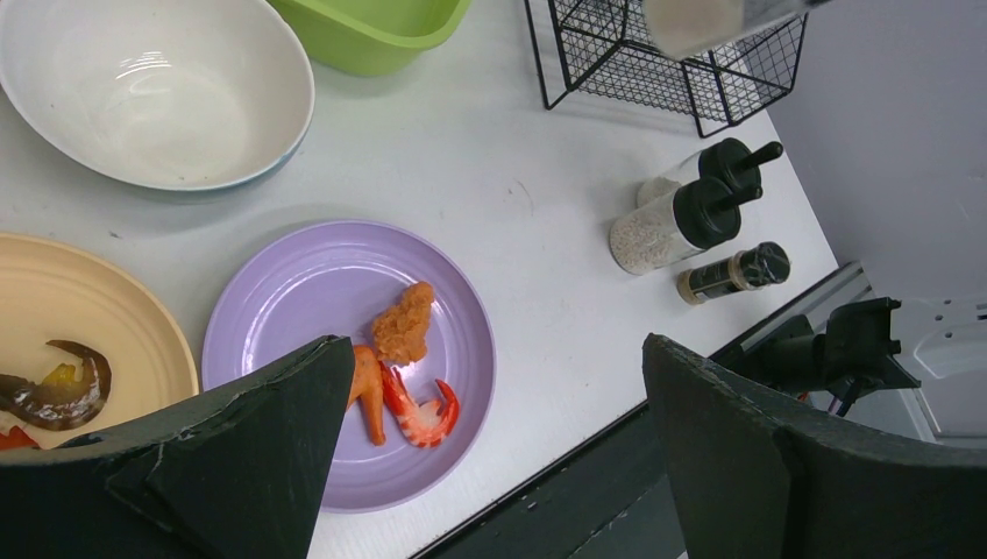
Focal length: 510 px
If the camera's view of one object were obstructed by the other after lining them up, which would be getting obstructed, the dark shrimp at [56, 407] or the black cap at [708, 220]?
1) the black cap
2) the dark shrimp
1) the black cap
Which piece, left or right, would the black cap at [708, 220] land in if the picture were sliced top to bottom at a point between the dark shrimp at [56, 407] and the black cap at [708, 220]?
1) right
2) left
1) right
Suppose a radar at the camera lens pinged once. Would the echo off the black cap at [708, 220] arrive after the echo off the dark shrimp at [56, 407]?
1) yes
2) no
1) yes
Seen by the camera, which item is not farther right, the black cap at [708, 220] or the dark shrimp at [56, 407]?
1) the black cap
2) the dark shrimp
2) the dark shrimp
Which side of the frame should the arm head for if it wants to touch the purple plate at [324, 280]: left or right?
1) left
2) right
1) left
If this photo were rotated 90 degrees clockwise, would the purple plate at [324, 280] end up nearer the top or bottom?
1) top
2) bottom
1) top
